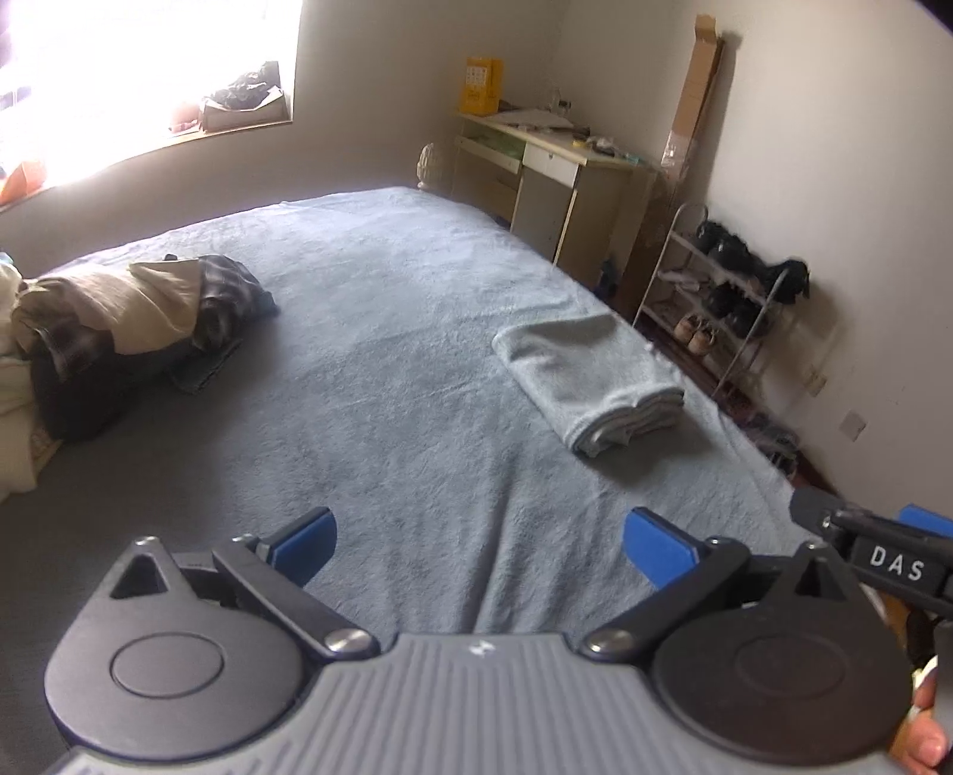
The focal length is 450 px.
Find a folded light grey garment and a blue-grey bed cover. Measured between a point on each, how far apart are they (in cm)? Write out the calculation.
Folded light grey garment: at (587, 382), depth ≈ 67.5 cm
Blue-grey bed cover: at (382, 334), depth ≈ 73.5 cm
Difference across the image ≈ 34.0 cm
Depth difference = 73.5 - 67.5 = 6.0 cm
Total distance = √(difference across the image² + depth difference²) = √(34.0² + 6.0²) = 34.5 cm
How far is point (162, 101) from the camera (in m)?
1.333
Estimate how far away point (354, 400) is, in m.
0.625
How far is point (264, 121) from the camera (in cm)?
145.6
